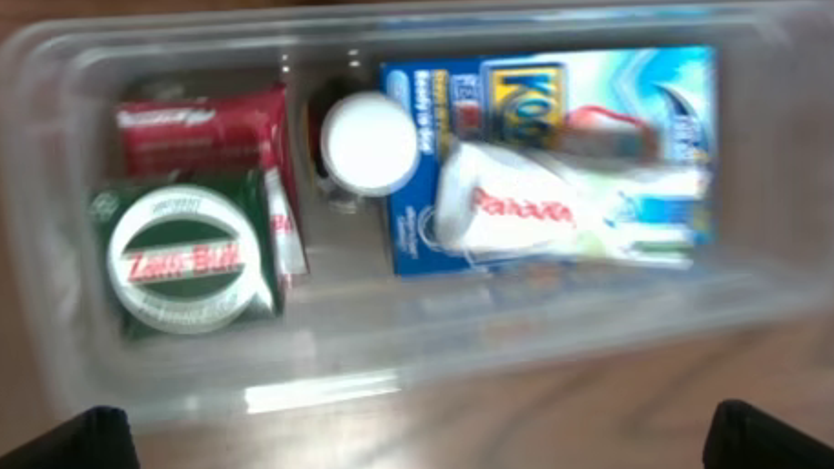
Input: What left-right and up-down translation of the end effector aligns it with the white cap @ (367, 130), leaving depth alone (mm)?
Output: To face the white cap @ (367, 130) head-on, the hand should translate 12 mm left and 14 mm up.
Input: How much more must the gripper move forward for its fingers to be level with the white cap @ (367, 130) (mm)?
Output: Along where the gripper points, the separation between its tips and the white cap @ (367, 130) is 118 mm.
